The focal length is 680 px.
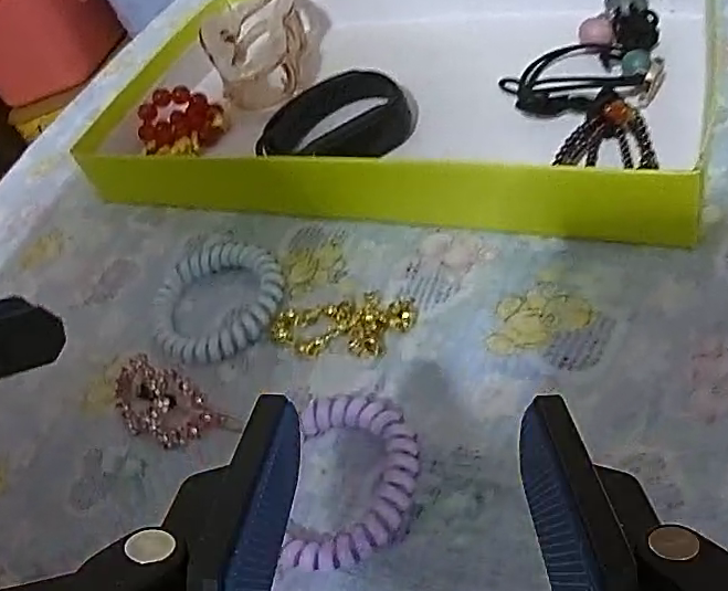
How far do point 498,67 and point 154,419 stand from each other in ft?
0.676

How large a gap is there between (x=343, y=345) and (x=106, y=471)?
0.094m

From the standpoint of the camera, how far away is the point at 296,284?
0.245m

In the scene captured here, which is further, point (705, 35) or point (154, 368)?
point (705, 35)

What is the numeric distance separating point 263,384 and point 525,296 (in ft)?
0.291

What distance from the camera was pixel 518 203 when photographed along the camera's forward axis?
21.2cm

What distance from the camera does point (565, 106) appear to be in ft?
0.806

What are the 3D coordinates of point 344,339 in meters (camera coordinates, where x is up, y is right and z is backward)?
(-0.014, -0.007, -0.222)

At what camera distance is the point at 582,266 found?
20.8 centimetres

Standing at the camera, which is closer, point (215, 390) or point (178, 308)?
point (215, 390)

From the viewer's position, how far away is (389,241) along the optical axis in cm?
24.4

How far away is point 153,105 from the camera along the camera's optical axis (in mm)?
313

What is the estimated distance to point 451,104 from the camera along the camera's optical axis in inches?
11.06

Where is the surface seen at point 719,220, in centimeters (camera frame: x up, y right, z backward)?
(2.3, 11.6, -20.1)

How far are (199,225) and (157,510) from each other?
129mm

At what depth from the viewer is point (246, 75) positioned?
292 mm

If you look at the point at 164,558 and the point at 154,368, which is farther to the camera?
the point at 154,368

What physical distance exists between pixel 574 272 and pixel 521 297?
1.9 cm

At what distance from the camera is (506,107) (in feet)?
0.878

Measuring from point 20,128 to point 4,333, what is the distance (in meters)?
0.889

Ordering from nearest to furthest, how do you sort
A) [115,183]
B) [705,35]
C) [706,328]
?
[706,328] < [705,35] < [115,183]

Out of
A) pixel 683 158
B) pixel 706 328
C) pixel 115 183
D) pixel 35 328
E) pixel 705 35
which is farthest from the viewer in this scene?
pixel 115 183

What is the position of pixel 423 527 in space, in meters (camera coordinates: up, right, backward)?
(-0.062, 0.015, -0.173)
